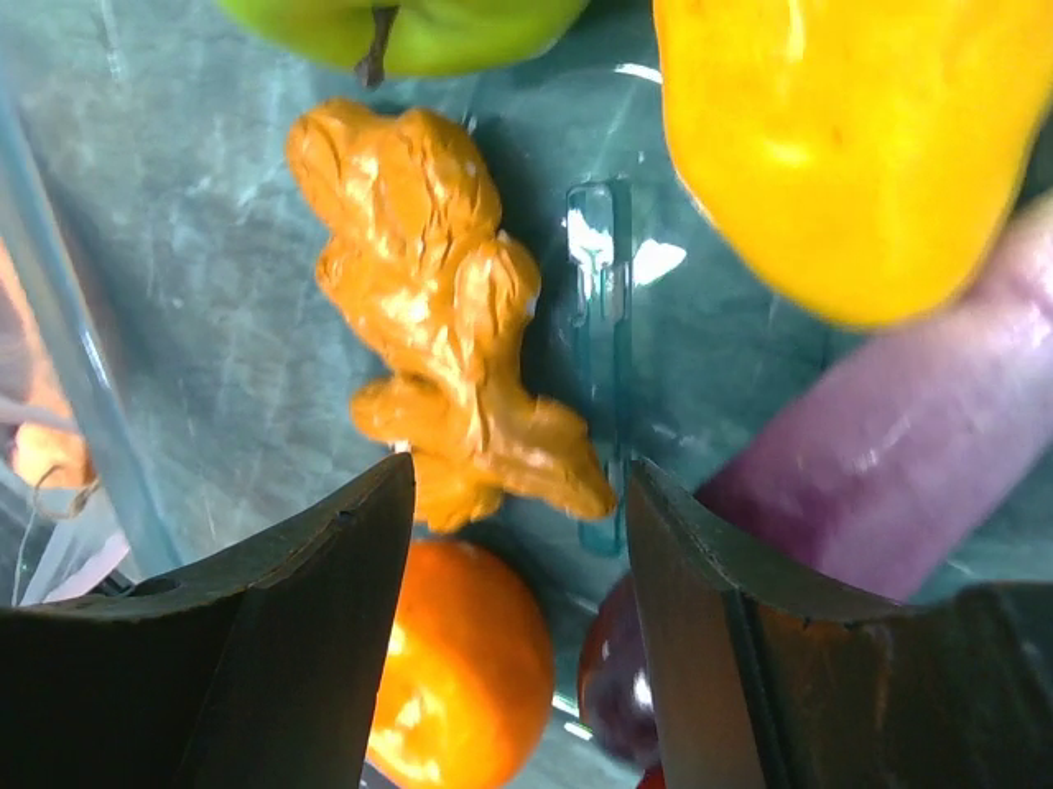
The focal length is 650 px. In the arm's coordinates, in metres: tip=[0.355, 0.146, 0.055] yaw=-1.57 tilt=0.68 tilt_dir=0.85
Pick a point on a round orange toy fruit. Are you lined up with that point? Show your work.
Round orange toy fruit: pixel (469, 666)
Going straight down, the gripper lands at: (550, 442)
Offset right in the image ~ -0.016 m
Offset up in the image ~ -0.071 m
Image right, in the arm's axes = (cos(yaw), sin(yaw)) = (cos(-1.57), sin(-1.57)) = (0.001, -1.000)
Image up, in the arm's axes = (-sin(yaw), cos(yaw)) = (1.000, 0.001)
Move = offset right * image right + offset up * image up = -0.016 * (0.001, -1.000) + (-0.071) * (1.000, 0.001) = (-0.071, 0.016) m
New position = tip + move = (0.355, 0.146) + (-0.071, 0.016) = (0.284, 0.162) m
Length of the move = sqrt((-0.071)**2 + 0.016**2) = 0.073 m
Lined up (within 0.02 m)? 0.073 >= 0.02, so no
